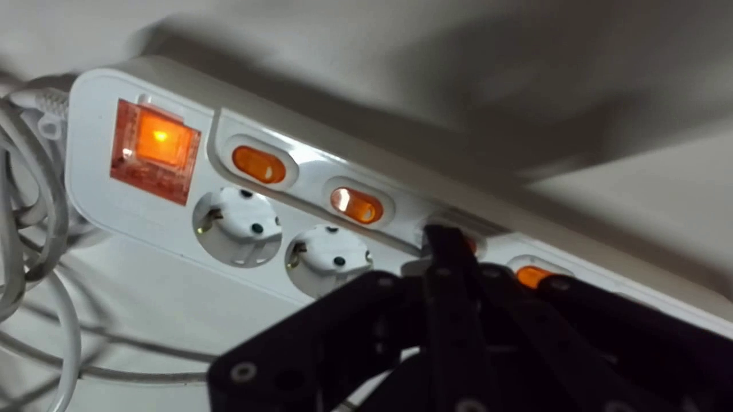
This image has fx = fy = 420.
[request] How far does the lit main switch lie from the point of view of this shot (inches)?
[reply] 6.7 in.
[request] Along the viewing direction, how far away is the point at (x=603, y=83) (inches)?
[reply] 7.1 in.
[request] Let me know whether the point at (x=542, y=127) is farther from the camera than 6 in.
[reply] Yes.
